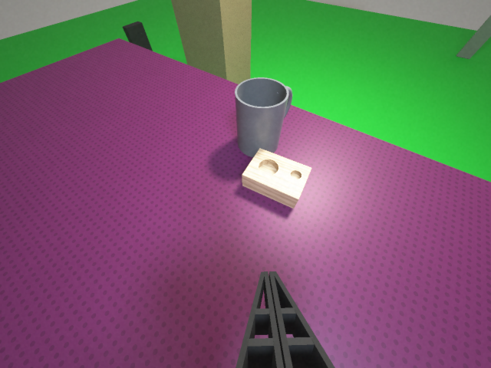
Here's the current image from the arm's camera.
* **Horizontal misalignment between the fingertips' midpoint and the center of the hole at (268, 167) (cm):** 15.7 cm
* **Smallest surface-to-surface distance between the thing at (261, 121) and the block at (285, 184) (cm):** 0.5 cm
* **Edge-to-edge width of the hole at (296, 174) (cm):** 1.6 cm
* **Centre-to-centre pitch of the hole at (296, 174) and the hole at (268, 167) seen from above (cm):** 4.1 cm
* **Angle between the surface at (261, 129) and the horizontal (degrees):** 90°
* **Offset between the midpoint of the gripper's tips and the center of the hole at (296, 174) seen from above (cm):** 15.4 cm
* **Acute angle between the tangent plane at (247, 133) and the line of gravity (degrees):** 0°
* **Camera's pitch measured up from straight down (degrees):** 32°
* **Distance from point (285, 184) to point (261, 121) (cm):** 9.4 cm
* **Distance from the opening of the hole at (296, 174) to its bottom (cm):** 0.8 cm
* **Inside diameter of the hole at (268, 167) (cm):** 3.0 cm
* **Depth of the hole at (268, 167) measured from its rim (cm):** 1.2 cm
